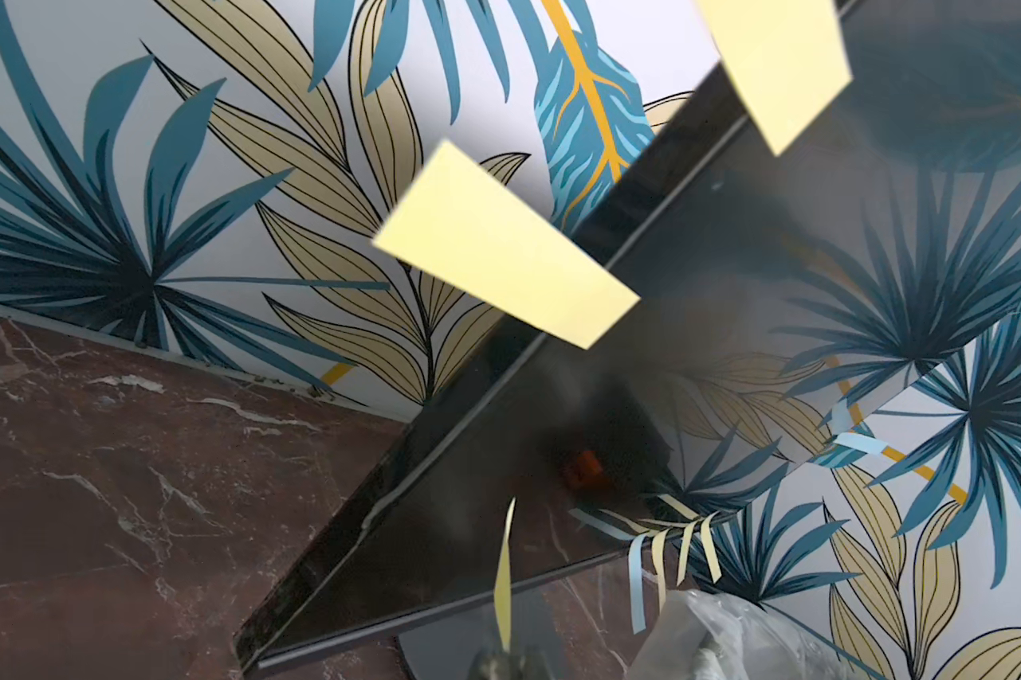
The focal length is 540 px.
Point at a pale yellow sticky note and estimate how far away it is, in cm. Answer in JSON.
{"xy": [461, 226], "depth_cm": 9.1}
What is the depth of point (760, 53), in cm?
9.2
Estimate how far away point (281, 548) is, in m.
0.455
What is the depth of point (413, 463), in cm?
15.5
